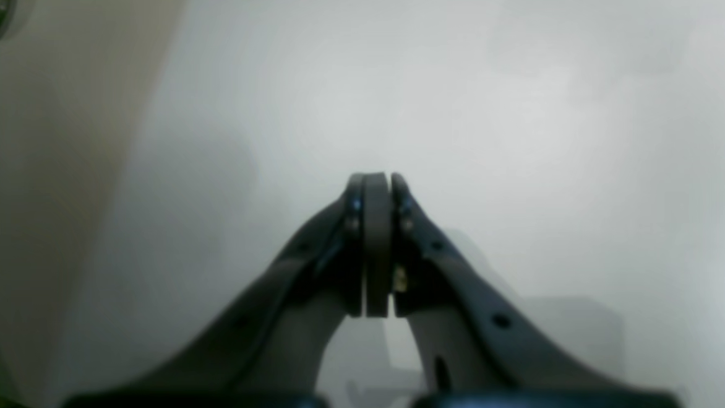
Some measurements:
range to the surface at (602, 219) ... 160 millimeters
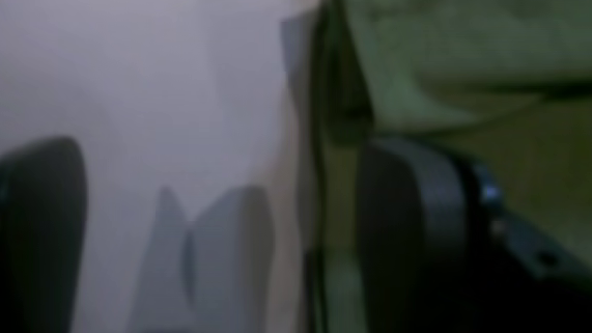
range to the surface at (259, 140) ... 172 millimeters
